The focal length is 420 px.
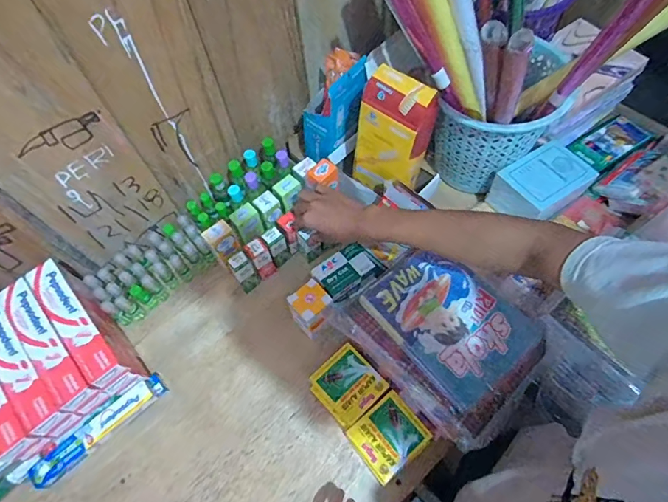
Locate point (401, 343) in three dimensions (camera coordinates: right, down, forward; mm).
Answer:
(96, 132, 592)

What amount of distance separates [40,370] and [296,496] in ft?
1.330

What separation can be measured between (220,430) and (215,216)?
1.249 ft

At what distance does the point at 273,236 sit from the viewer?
2.333 ft

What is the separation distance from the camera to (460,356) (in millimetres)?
581

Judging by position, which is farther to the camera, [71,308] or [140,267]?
[140,267]

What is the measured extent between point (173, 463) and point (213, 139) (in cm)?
55.9

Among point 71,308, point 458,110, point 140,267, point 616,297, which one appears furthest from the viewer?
point 140,267

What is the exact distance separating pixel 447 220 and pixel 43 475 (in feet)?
2.196

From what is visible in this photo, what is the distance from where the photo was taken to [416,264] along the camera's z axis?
64.9 cm

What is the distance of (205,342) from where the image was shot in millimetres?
722

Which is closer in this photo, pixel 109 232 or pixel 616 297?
pixel 616 297

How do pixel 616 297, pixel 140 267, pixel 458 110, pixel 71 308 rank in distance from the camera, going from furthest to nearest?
pixel 140 267
pixel 458 110
pixel 71 308
pixel 616 297

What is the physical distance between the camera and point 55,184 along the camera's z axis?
637 mm

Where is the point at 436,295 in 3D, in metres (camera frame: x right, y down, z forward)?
(0.155, 0.067, 0.624)

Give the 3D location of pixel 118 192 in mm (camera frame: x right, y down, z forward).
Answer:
(-368, -100, 709)

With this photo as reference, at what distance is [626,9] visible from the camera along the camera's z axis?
0.482 meters

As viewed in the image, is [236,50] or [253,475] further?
[236,50]

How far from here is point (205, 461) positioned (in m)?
0.641

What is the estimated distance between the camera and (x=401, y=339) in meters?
0.593

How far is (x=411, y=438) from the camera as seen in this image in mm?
591

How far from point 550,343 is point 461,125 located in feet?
1.192

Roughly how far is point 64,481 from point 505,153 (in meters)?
0.876
